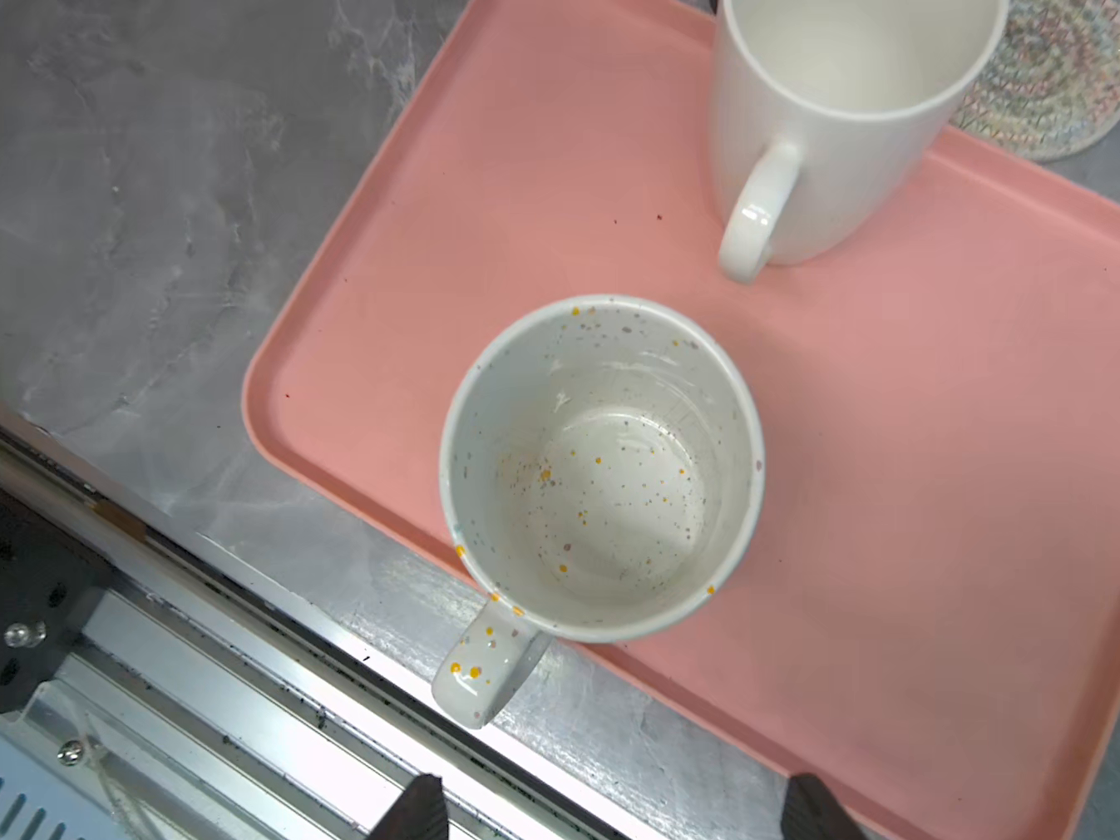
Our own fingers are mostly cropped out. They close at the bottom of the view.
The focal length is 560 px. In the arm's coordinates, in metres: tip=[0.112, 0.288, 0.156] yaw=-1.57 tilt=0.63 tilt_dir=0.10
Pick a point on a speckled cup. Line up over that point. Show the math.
Speckled cup: pixel (601, 469)
Spot straight below the gripper: (641, 669)
Offset right in the picture ≈ -0.016 m
Offset up in the picture ≈ 0.077 m
Picture right, in the arm's axes = (cos(yaw), sin(yaw)) = (cos(-1.57), sin(-1.57)) = (0.001, -1.000)
Picture up, in the arm's axes = (-sin(yaw), cos(yaw)) = (1.000, 0.001)
Move = offset right × picture right + offset up × picture up = -0.016 × (0.001, -1.000) + 0.077 × (1.000, 0.001) = (0.077, 0.016) m
New position = tip + move = (0.112, 0.288) + (0.077, 0.016) = (0.189, 0.304) m
Distance to move = √(0.077² + 0.016²) = 0.079 m
Lined up before the move (within 0.02 m)? 0.079 ≥ 0.02, so no
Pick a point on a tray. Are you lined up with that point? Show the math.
Tray: pixel (994, 368)
Spot straight below the gripper: (641, 669)
Offset right in the picture ≈ 0.157 m
Offset up in the picture ≈ 0.120 m
Picture right, in the arm's axes = (cos(yaw), sin(yaw)) = (cos(-1.57), sin(-1.57)) = (0.001, -1.000)
Picture up, in the arm's axes = (-sin(yaw), cos(yaw)) = (1.000, 0.001)
Move = offset right × picture right + offset up × picture up = 0.157 × (0.001, -1.000) + 0.120 × (1.000, 0.001) = (0.120, -0.157) m
New position = tip + move = (0.112, 0.288) + (0.120, -0.157) = (0.232, 0.131) m
Distance to move = √(0.120² + (-0.157)²) = 0.198 m
Lined up (within 0.02 m)? 0.198 ≥ 0.02, so no
